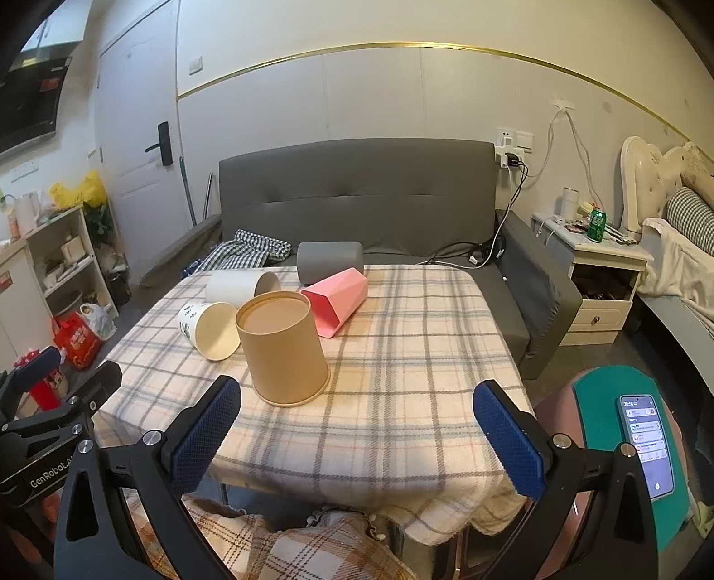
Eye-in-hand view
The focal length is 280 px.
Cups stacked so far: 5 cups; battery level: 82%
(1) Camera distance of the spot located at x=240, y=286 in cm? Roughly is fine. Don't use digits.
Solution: thirty-five centimetres
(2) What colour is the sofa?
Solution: Dark grey
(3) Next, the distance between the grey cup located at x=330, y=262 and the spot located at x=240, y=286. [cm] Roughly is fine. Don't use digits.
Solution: fourteen centimetres
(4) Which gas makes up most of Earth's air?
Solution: Nitrogen
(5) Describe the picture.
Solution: Several paper cups and containers sit on a cloth-covered table in front of a sofa, with gripper jaws in the foreground.
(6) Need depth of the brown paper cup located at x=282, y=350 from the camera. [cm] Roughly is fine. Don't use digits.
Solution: twenty-three centimetres
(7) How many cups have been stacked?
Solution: 5 cups
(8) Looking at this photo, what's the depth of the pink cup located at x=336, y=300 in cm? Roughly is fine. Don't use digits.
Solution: thirty-three centimetres
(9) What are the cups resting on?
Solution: A table with a checked cloth
